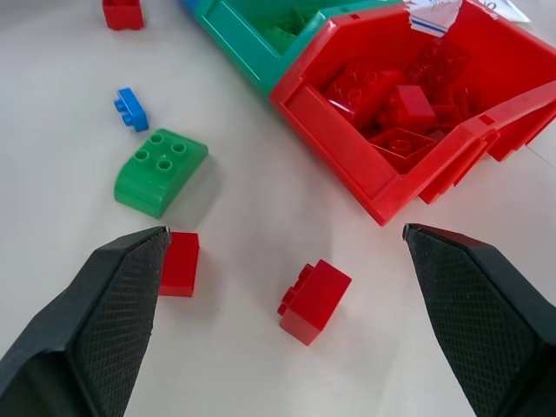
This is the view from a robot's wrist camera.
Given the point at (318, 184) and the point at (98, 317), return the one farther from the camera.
the point at (318, 184)
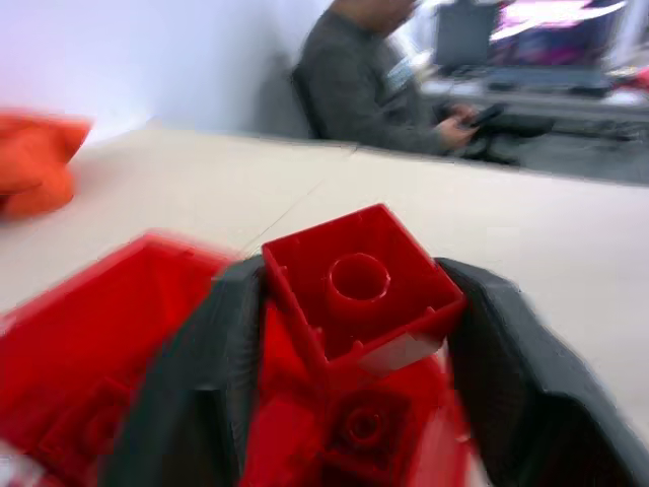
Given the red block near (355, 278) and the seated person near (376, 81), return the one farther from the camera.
the seated person
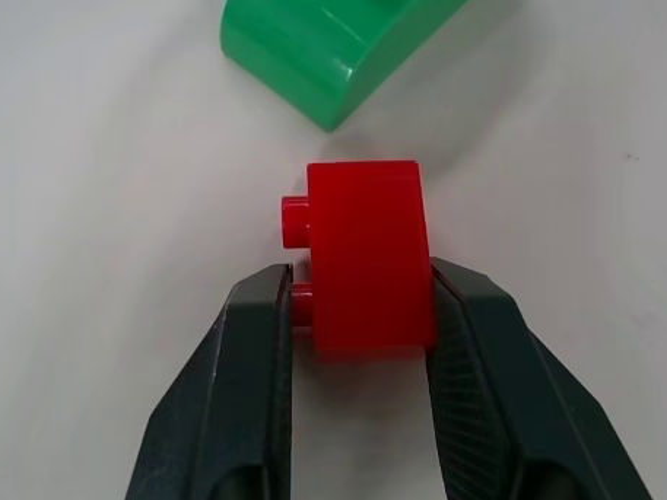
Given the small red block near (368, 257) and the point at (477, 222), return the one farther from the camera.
the point at (477, 222)
